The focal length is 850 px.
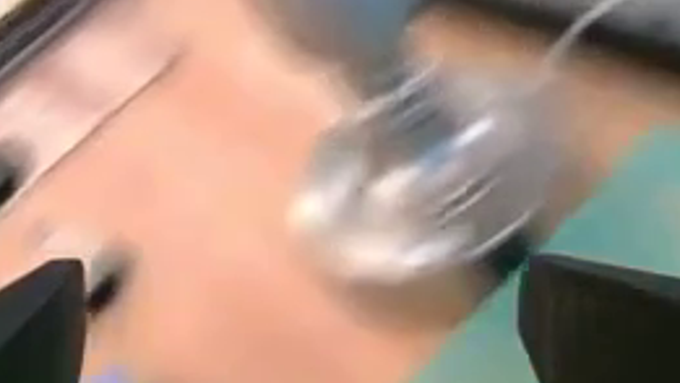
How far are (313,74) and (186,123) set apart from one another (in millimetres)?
92

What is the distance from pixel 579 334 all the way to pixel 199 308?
1.168 ft

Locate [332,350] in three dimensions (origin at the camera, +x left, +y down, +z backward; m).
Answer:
(0.005, 0.071, -0.385)

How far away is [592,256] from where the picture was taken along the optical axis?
331mm

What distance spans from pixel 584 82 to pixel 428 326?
5.74 inches

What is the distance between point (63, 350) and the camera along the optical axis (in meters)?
0.094

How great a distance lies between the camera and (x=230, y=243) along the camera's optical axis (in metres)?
0.459

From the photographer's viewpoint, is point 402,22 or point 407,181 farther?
point 407,181

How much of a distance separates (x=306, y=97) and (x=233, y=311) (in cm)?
15.3

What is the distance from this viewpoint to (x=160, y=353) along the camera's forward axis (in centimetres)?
42.5

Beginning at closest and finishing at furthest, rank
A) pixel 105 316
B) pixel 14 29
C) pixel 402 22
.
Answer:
pixel 402 22 < pixel 105 316 < pixel 14 29

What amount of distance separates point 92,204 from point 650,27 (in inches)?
13.40

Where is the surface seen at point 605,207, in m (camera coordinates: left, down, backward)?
(-0.093, 0.005, -0.314)

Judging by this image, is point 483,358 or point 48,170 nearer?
point 483,358

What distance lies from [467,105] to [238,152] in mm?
183

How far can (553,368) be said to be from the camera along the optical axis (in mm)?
103

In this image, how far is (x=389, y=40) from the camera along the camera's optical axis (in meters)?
0.316

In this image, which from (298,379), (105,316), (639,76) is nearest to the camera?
(298,379)

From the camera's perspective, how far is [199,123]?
547mm

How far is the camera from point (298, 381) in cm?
38.1

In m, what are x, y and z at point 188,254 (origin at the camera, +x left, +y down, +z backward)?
(0.085, 0.034, -0.466)

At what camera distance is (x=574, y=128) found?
0.409m

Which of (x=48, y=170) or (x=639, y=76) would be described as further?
(x=48, y=170)
